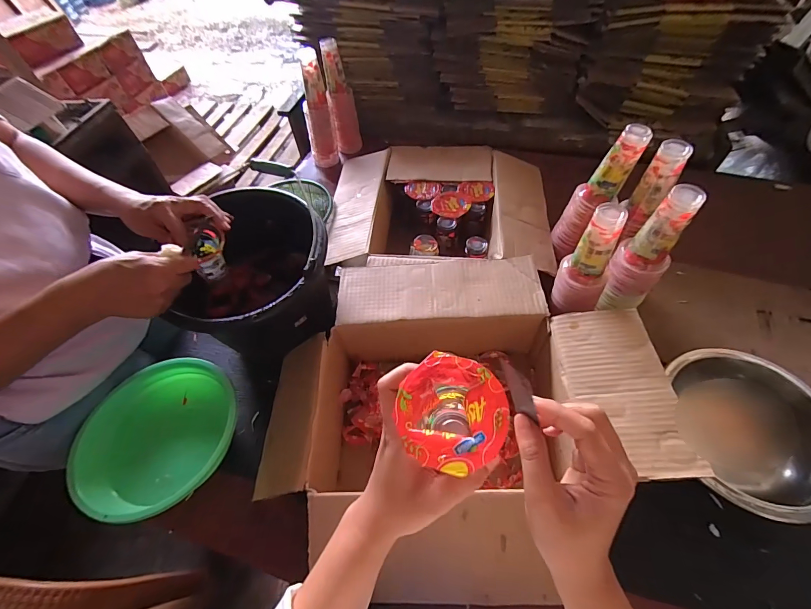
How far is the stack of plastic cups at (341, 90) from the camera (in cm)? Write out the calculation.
Opposite edges: (328, 37), (351, 155)
Real span ~ 31.8 cm
Apparent span = sqrt((351 - 328)**2 + (155 - 37)**2) = 120 px
Focal length ~ 360 px
Distance from the camera = focal length * real span / apparent span = 360 * 31.8 / 120 = 95.4 cm
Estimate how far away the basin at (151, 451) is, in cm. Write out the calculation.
Opposite edges: (223, 370), (81, 512)
Real span ~ 31.9 cm
Apparent span = sqrt((223 - 81)**2 + (512 - 370)**2) = 201 px
Distance from the camera = focal length * real span / apparent span = 360 * 31.9 / 201 = 57.1 cm
